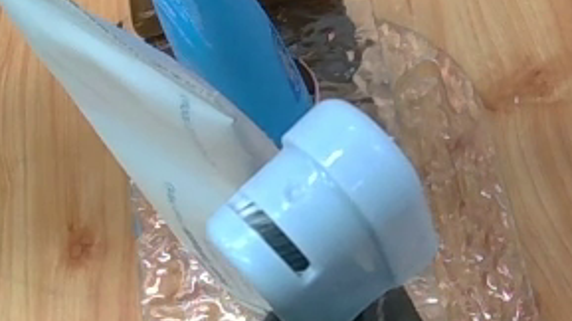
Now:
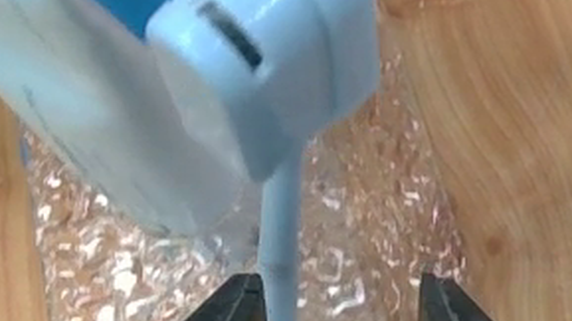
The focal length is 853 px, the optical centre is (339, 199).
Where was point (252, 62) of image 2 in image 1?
moved
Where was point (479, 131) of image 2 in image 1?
[568, 229]
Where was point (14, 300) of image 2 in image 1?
out of view
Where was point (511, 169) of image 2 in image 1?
out of view
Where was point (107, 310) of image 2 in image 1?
out of view
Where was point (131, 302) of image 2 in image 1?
out of view
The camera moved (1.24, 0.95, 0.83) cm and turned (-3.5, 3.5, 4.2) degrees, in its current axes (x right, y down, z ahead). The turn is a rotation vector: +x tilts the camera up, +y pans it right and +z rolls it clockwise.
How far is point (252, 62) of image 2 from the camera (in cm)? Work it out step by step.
Match in image 1: it moved, so can't triangulate
Depth by eye ≈ 8.2 cm
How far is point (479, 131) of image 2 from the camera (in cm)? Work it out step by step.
Match in image 1: (568, 229)
Lens distortion: small
Without the rotation = (568, 229) rotated by (3.5, -3.5, -4.2) degrees = (513, 162)
Shift in x = 513 − 479 = 34 px
Pixels from centre = 513 − 339 = 174 px
Depth = (focal length × move right − pixels from centre × move ahead) ÷ shift = (853 × 1.24 − 174 × 0.83) ÷ 34 = (1057.72 − 144.42) ÷ 34 = 913.3 ÷ 34 = 26.9 cm
